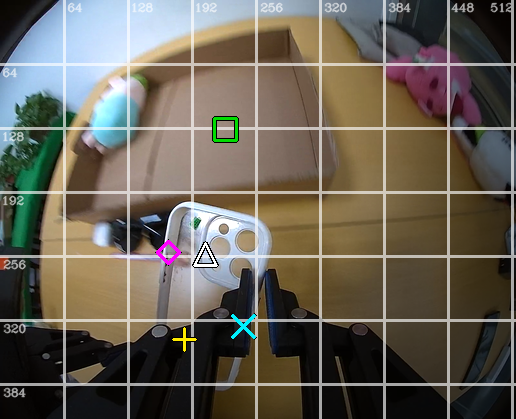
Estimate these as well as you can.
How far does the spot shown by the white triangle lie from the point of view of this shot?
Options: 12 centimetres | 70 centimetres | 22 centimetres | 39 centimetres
12 centimetres

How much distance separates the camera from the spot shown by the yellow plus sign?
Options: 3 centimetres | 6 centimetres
6 centimetres

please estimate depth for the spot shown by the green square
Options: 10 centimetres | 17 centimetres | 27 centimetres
27 centimetres

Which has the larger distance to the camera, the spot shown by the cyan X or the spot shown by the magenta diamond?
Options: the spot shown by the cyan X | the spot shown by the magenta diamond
the spot shown by the magenta diamond

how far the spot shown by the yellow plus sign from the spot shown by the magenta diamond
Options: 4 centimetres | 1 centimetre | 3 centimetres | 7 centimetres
7 centimetres

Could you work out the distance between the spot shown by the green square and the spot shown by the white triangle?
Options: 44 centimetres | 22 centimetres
22 centimetres

